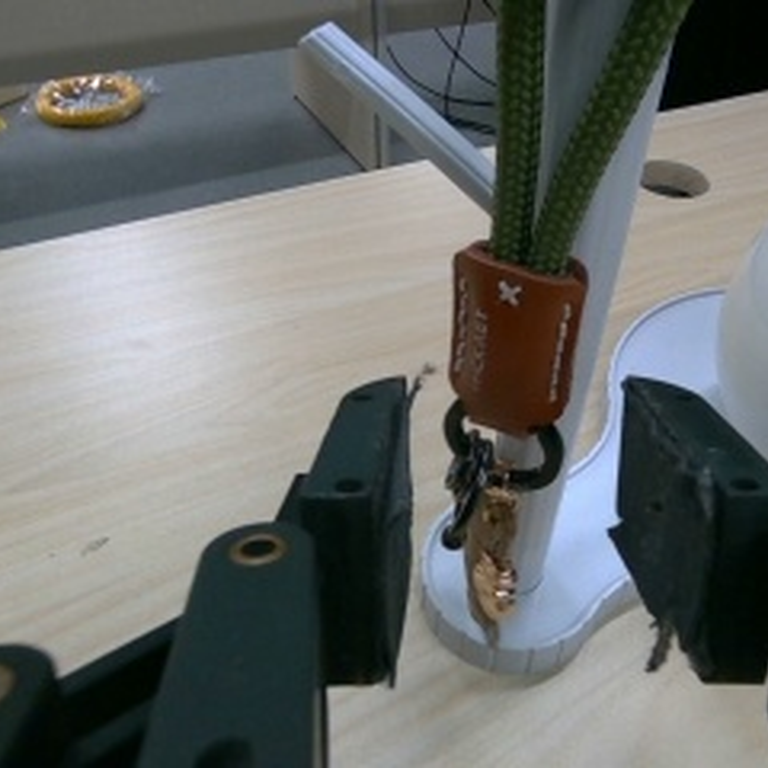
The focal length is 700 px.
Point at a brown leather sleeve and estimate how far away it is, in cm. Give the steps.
Pixel: (516, 337)
Endpoints: (452, 330), (575, 349)
Size in the image = sqrt((575 - 452)^2 + (349 - 330)^2) = 124 px
Real size: about 2.3 cm
Depth = focal length * real size / size in the image = 700 * 2.3 / 124 = 13.0 cm
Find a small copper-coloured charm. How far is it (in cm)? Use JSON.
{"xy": [494, 555], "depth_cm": 16.9}
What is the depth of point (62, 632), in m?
0.209
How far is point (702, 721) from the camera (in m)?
0.204
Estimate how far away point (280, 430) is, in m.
0.272
